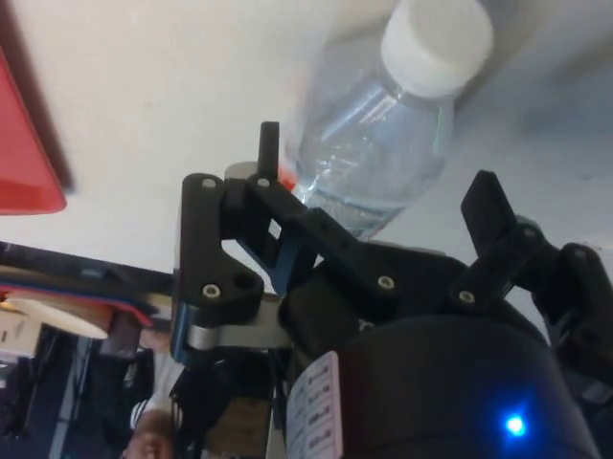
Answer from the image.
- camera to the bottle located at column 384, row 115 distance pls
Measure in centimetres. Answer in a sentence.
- In camera coordinates, the bottle located at column 384, row 115 has a depth of 20.8 cm.
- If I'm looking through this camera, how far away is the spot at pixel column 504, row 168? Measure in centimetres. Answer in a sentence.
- The spot at pixel column 504, row 168 lies at roughly 32.2 cm from the camera.
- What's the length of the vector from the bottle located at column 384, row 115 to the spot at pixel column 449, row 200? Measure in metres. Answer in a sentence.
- A straight line from the bottle located at column 384, row 115 to the spot at pixel column 449, row 200 would be 0.180 m long.
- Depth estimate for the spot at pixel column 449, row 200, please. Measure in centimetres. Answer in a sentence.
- Measured from the camera, the spot at pixel column 449, row 200 is 37.4 cm away.
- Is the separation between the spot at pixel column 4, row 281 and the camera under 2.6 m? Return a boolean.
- true
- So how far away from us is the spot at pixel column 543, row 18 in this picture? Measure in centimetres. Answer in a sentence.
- Measured from the camera, the spot at pixel column 543, row 18 is 21.1 cm away.
